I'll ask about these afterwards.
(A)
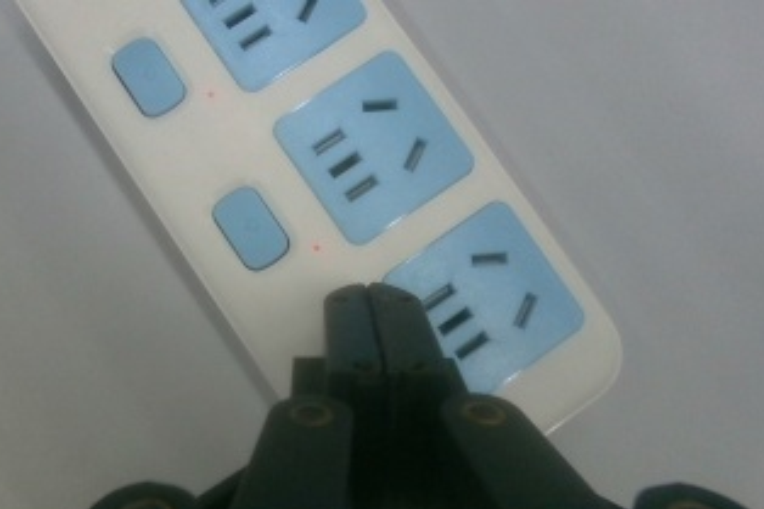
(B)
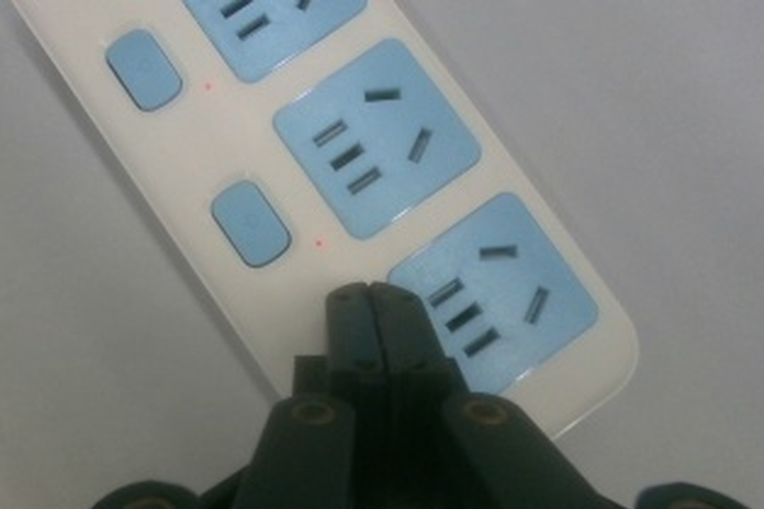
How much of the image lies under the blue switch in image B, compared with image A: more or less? more
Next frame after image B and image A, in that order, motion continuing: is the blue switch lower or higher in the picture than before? lower
